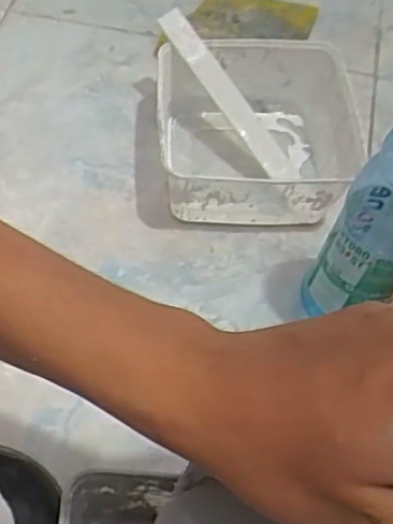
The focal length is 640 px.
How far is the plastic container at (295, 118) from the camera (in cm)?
55.6
